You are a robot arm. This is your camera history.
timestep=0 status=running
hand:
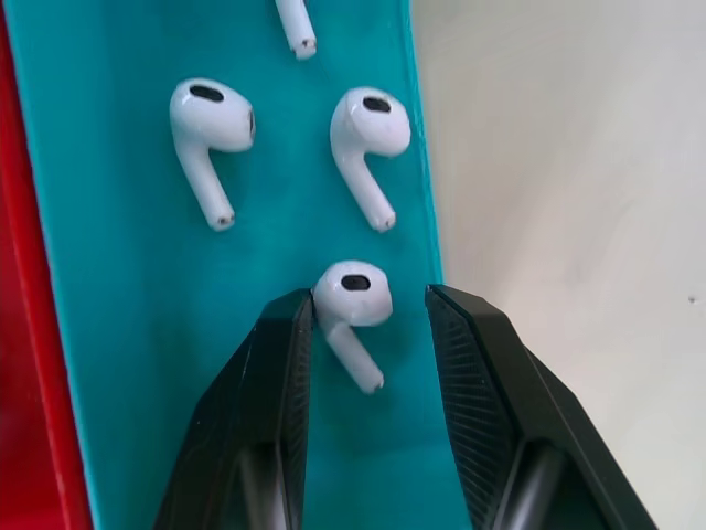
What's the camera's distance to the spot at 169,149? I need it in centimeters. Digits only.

9

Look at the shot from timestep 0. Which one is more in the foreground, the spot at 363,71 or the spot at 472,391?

spot at 472,391

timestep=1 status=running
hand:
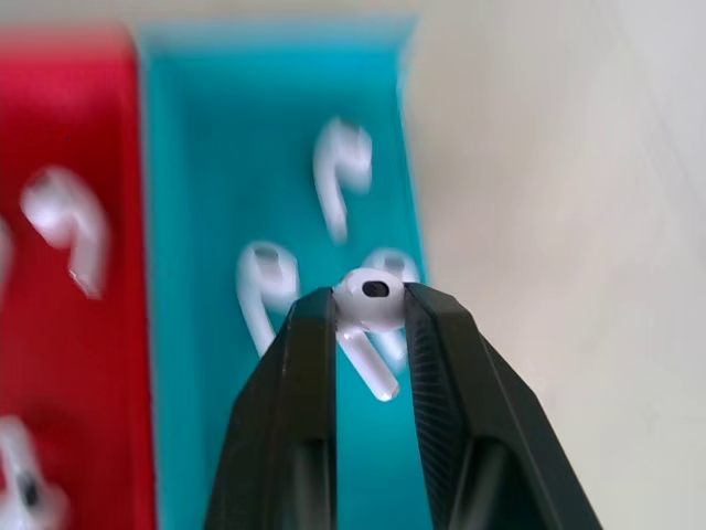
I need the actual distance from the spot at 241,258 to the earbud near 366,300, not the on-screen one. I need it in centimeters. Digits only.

7

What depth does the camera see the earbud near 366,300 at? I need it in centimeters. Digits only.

10

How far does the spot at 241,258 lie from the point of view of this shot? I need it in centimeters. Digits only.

16

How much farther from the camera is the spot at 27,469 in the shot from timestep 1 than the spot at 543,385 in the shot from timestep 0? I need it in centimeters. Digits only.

7

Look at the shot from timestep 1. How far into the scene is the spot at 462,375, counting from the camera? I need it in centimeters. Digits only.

6

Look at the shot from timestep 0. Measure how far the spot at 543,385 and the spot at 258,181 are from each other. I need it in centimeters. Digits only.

8

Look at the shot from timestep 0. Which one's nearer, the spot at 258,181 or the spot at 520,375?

spot at 520,375

